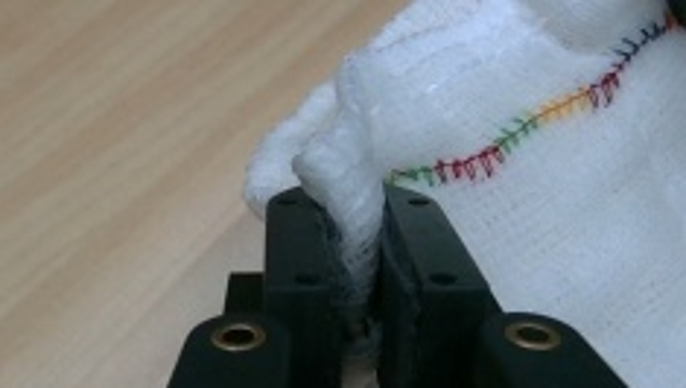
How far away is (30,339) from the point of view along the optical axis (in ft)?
0.546

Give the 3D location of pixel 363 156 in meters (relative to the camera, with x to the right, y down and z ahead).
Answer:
(0.003, -0.006, 0.101)

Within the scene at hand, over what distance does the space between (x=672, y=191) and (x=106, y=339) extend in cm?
14.0

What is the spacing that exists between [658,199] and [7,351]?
16.3 centimetres

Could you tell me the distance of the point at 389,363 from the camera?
3.59 inches

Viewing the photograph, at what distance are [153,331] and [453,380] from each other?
4.31 inches

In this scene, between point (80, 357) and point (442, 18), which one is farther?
point (80, 357)

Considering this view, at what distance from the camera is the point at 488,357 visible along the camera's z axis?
7.0 cm

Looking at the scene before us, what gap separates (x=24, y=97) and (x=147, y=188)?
0.064 m

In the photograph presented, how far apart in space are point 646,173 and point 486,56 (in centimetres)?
3.9

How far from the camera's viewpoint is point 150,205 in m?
0.190

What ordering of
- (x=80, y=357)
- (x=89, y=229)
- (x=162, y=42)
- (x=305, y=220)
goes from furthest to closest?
(x=162, y=42), (x=89, y=229), (x=80, y=357), (x=305, y=220)

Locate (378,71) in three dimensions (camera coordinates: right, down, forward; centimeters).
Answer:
(0.6, -2.0, 11.0)

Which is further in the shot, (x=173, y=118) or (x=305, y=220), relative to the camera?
(x=173, y=118)

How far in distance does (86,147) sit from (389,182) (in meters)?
0.133

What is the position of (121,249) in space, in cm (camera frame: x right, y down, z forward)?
(-6.5, 1.6, 18.2)

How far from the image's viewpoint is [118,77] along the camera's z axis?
22.0cm

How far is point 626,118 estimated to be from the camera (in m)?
0.122

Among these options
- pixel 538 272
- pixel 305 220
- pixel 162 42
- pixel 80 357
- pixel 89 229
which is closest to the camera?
pixel 305 220

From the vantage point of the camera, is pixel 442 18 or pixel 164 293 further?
pixel 164 293

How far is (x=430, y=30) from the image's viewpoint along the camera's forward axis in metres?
0.118

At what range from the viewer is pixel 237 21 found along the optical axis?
0.233 m

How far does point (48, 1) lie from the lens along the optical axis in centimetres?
24.4
